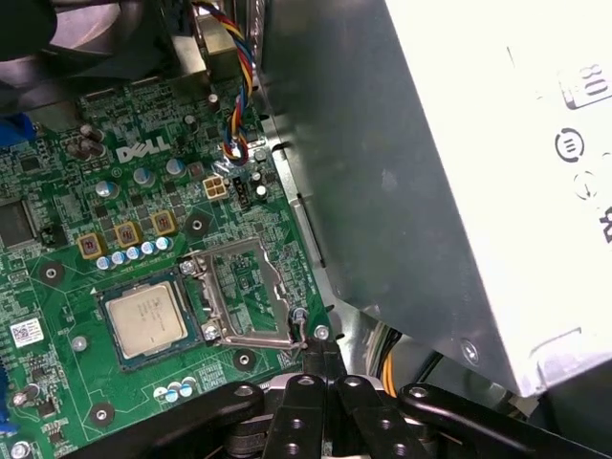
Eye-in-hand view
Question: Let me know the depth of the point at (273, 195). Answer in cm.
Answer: approximately 20 centimeters

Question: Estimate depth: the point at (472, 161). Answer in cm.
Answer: approximately 7 centimeters

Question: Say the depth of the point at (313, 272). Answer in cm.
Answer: approximately 21 centimeters

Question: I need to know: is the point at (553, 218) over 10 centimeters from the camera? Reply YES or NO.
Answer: NO

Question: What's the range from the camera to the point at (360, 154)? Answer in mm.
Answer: approximately 106 millimeters

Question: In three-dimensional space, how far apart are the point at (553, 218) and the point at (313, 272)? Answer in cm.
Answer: approximately 15 centimeters

